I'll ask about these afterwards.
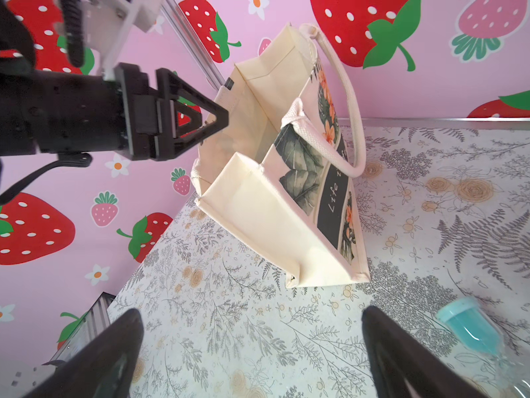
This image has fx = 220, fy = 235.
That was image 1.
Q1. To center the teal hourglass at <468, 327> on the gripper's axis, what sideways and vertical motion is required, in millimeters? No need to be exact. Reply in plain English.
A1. 226 millimetres right and 131 millimetres down, roughly.

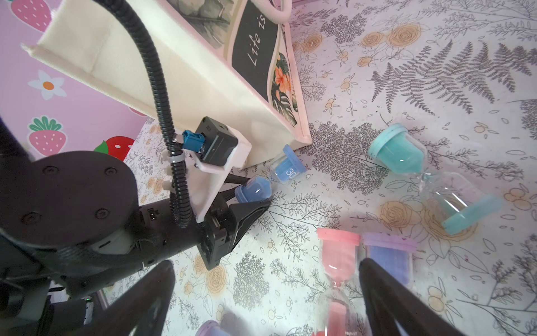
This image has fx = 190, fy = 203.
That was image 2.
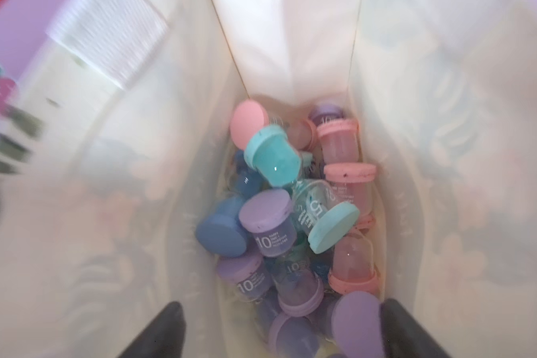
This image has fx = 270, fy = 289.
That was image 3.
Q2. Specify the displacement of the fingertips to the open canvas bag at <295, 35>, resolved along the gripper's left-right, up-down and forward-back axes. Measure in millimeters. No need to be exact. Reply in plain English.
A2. It needs 10 millimetres right, 80 millimetres up and 157 millimetres forward.

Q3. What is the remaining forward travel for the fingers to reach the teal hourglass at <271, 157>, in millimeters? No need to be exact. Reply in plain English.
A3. Close to 138 millimetres.

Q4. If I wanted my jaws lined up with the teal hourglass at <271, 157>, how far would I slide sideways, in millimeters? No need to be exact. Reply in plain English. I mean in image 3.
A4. 9 millimetres left, approximately.

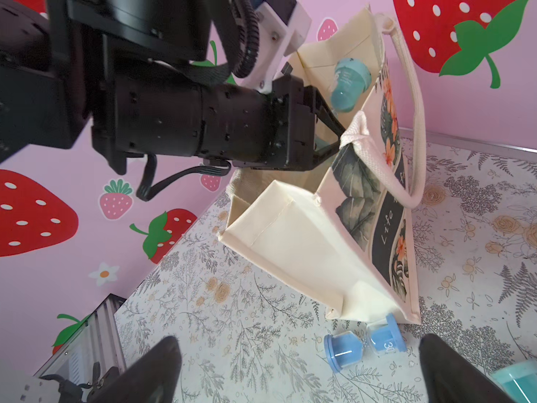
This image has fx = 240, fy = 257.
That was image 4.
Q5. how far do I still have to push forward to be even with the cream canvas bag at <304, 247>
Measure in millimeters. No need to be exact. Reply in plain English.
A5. Estimated 151 millimetres.

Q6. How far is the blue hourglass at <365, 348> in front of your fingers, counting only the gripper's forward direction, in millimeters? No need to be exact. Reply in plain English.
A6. Roughly 163 millimetres ahead of the tips.

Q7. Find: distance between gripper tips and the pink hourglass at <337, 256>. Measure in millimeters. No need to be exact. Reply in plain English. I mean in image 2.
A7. 120 millimetres, roughly.

